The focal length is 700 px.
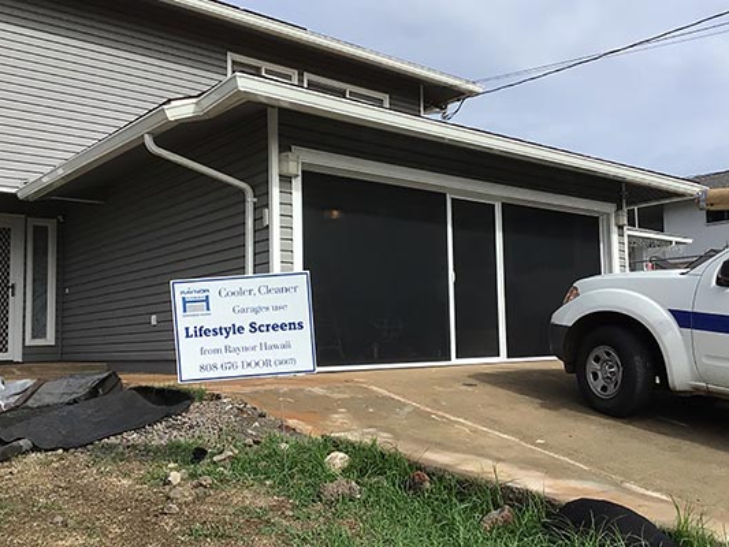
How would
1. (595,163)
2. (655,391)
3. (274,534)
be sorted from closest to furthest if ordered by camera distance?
(274,534) → (655,391) → (595,163)

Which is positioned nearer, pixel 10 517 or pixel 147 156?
pixel 10 517

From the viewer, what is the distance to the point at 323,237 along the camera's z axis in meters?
7.86

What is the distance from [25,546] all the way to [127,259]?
728 cm

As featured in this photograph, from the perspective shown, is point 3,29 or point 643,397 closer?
point 643,397

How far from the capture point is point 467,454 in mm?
4560

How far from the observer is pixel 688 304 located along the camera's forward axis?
5.43m

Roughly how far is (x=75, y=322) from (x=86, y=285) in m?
0.78

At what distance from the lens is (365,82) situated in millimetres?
13456

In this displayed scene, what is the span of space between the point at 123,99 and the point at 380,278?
5556 mm

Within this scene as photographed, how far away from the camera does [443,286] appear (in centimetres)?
895

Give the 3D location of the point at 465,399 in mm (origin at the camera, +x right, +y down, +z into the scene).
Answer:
(911, 1138, 6282)

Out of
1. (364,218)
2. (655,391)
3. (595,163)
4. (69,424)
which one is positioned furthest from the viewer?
(595,163)

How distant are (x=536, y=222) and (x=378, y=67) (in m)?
4.88

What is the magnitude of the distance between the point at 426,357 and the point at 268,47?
6528 mm

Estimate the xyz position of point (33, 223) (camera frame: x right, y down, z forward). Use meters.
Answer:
(-5.56, -0.84, 11.89)

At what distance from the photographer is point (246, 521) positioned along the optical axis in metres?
3.60

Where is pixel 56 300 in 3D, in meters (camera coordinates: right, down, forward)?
(-5.24, 0.45, 12.05)

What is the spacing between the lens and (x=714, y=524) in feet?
11.4

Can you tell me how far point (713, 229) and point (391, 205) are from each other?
2248 cm

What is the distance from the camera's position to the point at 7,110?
33.0ft

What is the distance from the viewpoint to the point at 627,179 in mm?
10375

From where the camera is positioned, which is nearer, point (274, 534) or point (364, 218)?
point (274, 534)
